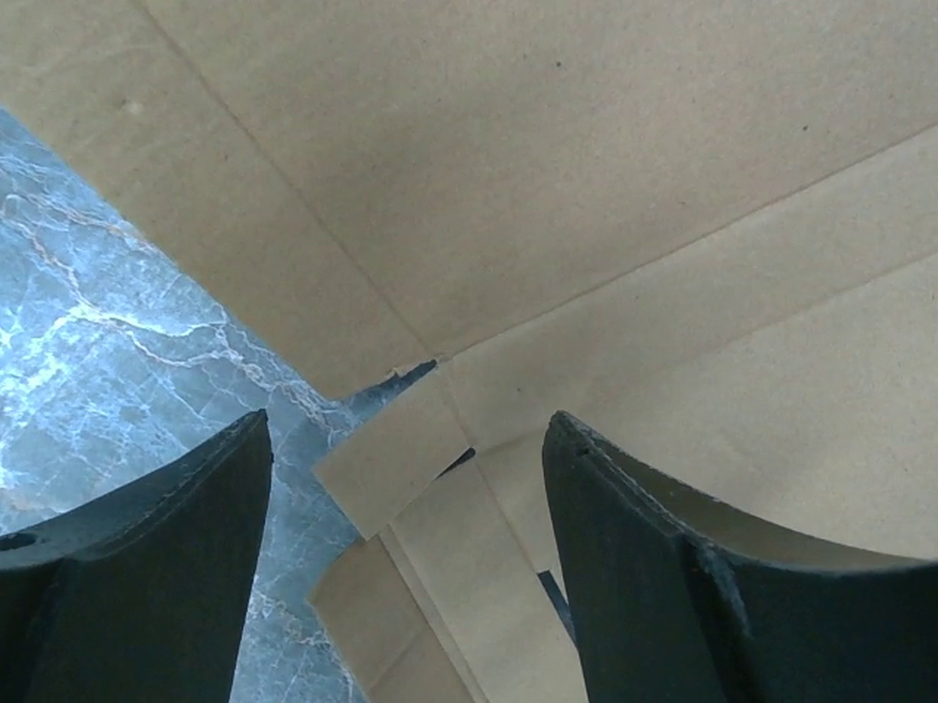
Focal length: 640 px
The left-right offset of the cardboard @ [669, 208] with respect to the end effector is 0.06 metres right.
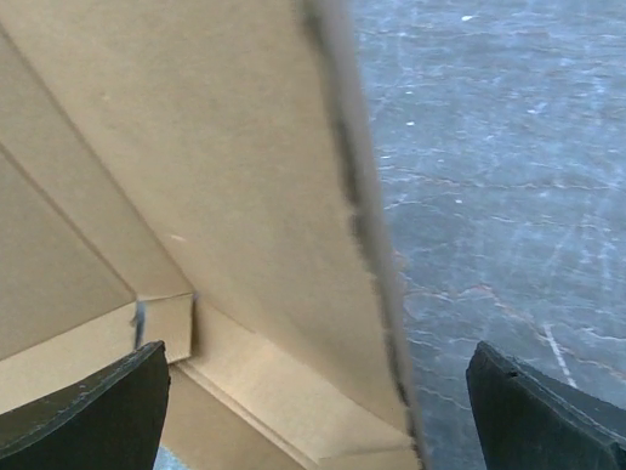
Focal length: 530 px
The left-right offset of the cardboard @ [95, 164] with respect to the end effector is 0.08 metres left.
